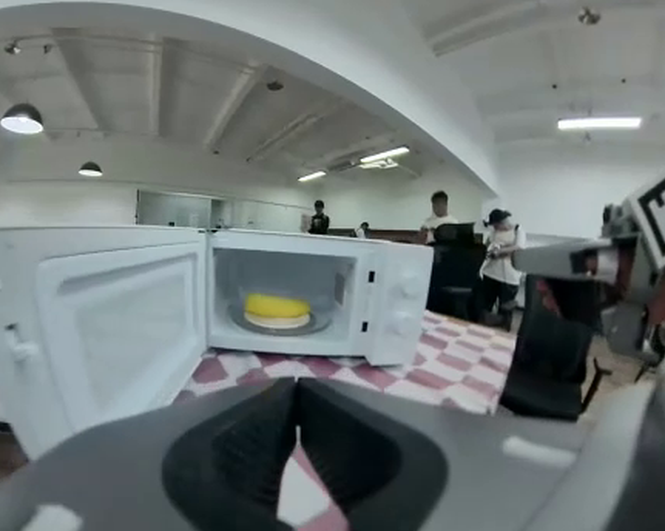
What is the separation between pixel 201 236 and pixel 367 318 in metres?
0.347

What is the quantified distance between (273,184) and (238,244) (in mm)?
6213

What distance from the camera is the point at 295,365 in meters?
0.434

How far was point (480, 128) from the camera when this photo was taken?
3.250 meters

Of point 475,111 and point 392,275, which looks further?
point 475,111

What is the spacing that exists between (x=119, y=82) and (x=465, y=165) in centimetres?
531.2

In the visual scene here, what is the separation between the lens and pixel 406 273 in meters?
0.436

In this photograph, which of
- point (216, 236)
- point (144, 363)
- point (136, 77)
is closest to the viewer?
point (144, 363)

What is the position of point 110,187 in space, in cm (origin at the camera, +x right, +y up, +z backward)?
(-475.8, 174.0, -351.5)

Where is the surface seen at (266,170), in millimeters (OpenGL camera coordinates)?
(-1769, 2640, -5939)

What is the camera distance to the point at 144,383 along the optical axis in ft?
0.653

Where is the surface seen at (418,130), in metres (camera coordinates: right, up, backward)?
(0.883, 1.305, -2.087)

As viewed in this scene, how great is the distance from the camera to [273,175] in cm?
600.4

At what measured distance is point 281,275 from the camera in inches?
26.85

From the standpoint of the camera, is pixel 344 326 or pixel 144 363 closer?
pixel 144 363

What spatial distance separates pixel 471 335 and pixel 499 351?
0.359ft

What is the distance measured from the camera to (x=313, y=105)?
11.760 feet

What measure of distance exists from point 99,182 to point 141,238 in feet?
19.600

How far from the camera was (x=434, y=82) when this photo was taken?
2276 millimetres

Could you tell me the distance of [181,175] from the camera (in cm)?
457.0

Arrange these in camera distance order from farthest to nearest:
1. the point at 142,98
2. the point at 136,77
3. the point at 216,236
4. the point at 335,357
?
the point at 142,98 > the point at 136,77 > the point at 335,357 > the point at 216,236

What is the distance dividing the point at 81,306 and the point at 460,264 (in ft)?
5.868
